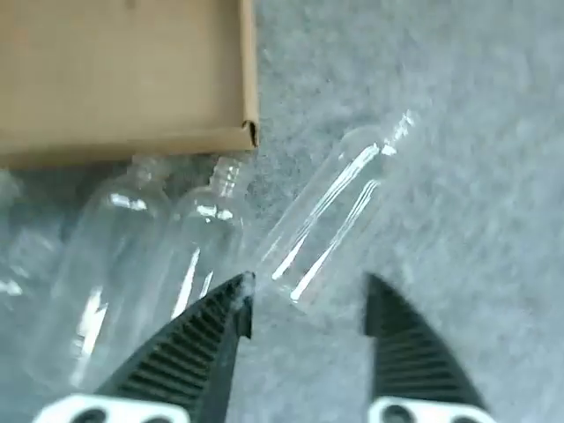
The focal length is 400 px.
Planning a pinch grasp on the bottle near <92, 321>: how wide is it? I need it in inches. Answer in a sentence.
Side to side, the width of the bottle near <92, 321> is about 1.9 inches.
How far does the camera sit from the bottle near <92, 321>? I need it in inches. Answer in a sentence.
The bottle near <92, 321> lies at roughly 8.1 inches from the camera.
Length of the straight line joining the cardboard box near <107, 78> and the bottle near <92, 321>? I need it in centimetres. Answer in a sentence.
The vector from the cardboard box near <107, 78> to the bottle near <92, 321> has a length of 13.1 centimetres.
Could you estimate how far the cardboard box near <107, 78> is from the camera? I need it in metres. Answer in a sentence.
From the lens, the cardboard box near <107, 78> is about 0.221 metres away.
